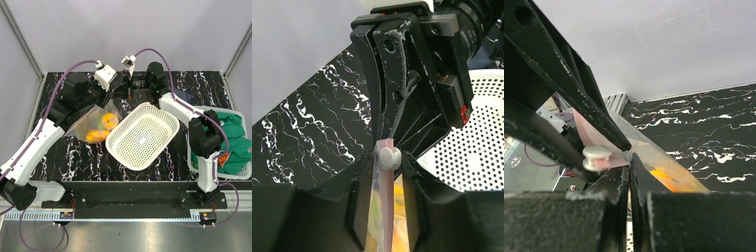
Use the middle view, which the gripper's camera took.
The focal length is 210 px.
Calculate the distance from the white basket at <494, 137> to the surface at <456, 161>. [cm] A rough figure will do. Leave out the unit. 10
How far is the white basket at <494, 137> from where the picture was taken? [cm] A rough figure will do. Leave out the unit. 44
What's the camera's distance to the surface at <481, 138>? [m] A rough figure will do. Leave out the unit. 0.45
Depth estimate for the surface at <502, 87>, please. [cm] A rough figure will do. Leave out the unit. 43
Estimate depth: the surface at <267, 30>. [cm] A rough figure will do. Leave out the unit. 48
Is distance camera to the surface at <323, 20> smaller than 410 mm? No.
